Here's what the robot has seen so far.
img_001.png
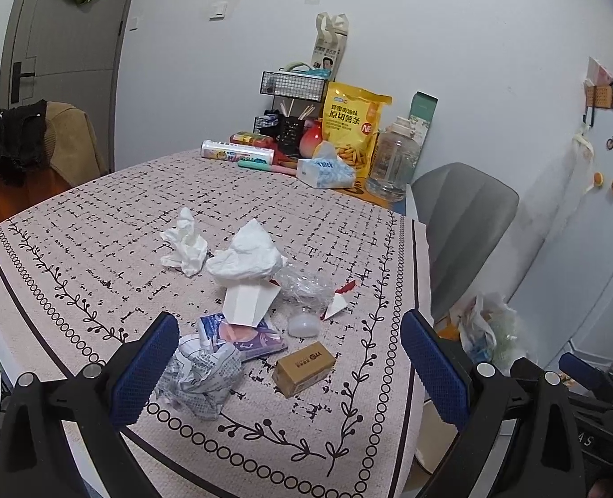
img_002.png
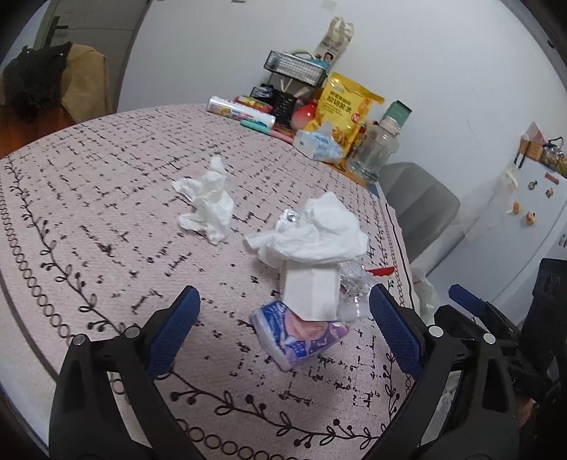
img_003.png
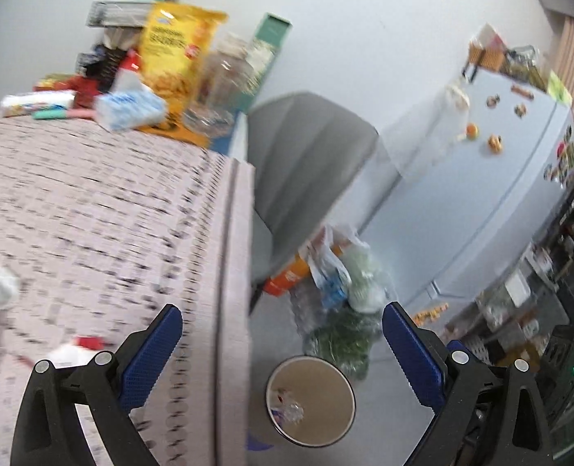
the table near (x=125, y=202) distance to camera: 0.260 metres.
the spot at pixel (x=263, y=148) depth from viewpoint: 0.843 metres.
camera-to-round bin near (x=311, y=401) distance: 0.629 metres.
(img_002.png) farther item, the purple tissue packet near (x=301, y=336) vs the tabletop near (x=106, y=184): The tabletop.
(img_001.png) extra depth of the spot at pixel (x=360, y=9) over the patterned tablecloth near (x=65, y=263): 0.531 metres.
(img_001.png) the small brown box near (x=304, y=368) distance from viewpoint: 0.208 metres.
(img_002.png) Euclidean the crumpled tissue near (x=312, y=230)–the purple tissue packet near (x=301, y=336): 0.077 metres.
